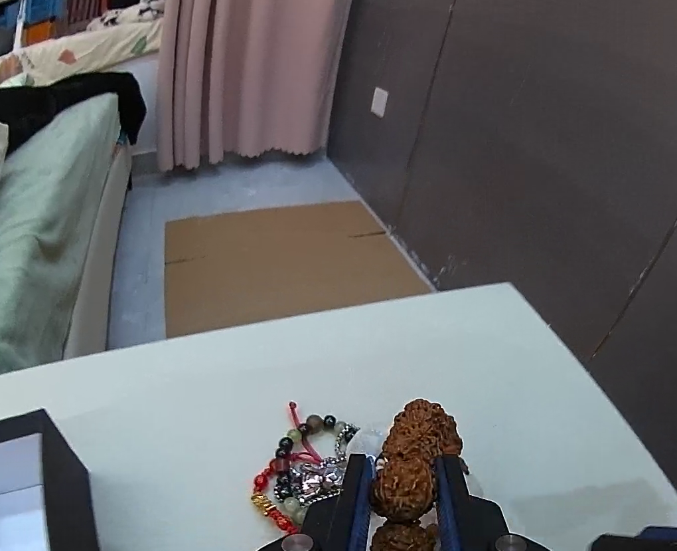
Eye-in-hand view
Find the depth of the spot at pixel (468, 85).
0.860 m
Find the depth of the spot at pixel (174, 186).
1.466 m
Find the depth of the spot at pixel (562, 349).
0.284 m
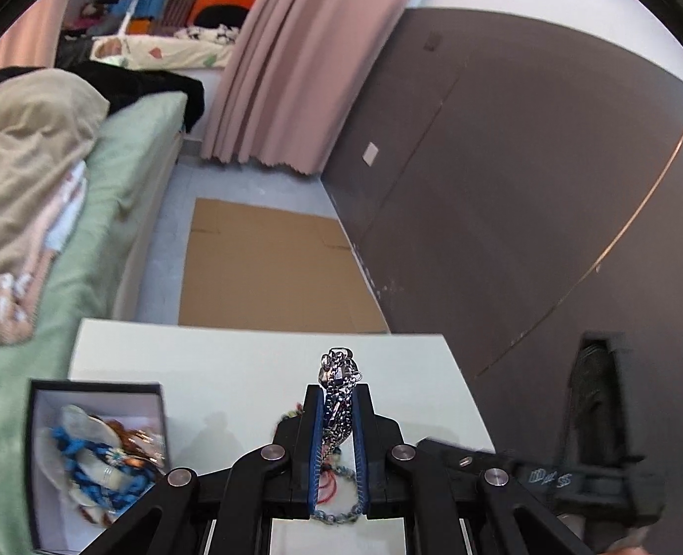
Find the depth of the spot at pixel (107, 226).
0.335 m
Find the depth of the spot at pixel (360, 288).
1.158 m
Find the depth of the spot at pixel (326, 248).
1.256 m
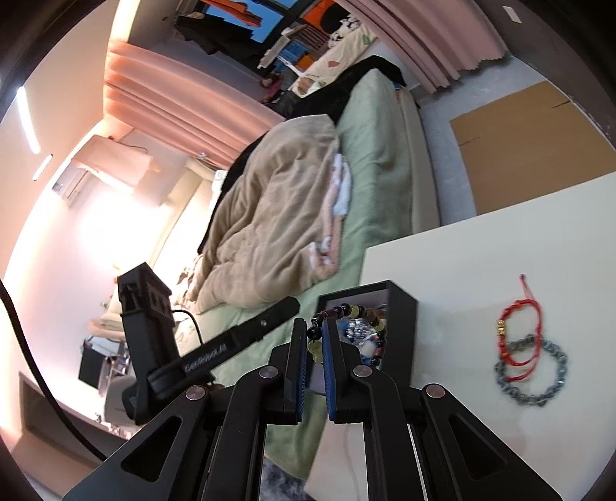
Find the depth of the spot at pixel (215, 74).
1.614 m
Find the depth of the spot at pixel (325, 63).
1.149 m
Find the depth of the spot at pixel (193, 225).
2.024 m
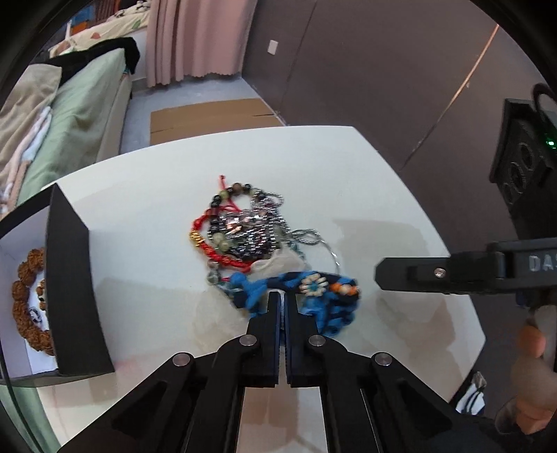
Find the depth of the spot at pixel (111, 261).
0.122 m
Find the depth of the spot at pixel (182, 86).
1.076 m
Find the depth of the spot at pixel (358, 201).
0.205 m
